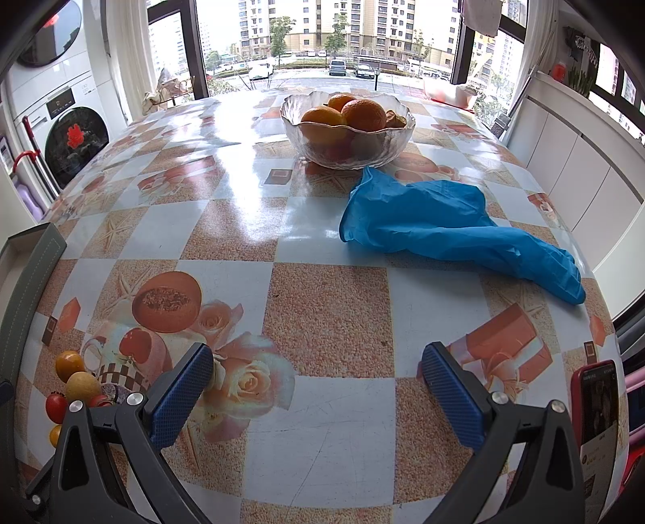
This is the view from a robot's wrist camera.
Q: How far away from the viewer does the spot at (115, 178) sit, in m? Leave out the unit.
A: 0.230
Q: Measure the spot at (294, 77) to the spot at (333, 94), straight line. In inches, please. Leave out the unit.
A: 158.0
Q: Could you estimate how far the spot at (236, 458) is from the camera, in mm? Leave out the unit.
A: 83
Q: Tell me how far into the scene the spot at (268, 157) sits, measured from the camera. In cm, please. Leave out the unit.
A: 21.8
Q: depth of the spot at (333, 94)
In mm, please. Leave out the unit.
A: 220
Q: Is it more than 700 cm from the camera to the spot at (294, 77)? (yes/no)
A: no
